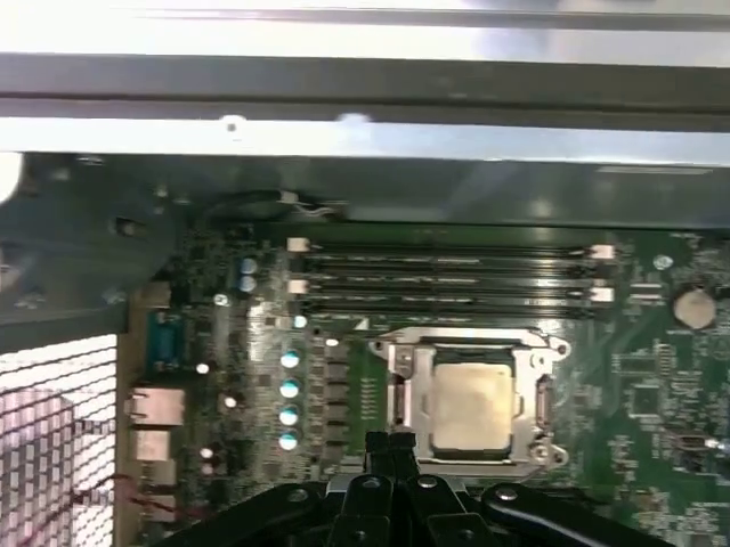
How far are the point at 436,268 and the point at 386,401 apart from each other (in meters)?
0.073

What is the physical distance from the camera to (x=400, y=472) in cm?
12.7

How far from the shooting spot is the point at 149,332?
222mm

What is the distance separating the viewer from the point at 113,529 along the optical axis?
196 millimetres

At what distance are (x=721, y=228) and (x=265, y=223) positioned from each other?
0.231 m

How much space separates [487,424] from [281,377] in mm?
106

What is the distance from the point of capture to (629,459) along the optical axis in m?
0.232

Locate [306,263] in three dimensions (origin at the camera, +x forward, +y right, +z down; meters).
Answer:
(0.220, -0.027, -0.007)

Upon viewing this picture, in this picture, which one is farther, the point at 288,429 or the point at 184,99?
the point at 288,429

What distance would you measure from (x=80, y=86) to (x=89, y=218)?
5.7 centimetres

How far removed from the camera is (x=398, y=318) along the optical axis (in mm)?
232

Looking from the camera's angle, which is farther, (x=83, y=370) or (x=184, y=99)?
(x=83, y=370)

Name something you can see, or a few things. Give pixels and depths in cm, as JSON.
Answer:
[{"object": "cpu cover", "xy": [465, 341], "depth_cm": 23.0}]

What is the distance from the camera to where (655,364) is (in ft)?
0.762

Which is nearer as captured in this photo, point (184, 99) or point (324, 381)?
point (184, 99)

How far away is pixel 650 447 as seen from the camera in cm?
23.2

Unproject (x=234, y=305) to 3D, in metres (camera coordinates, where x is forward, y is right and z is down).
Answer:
(0.233, -0.066, 0.014)

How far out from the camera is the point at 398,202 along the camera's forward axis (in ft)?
0.637
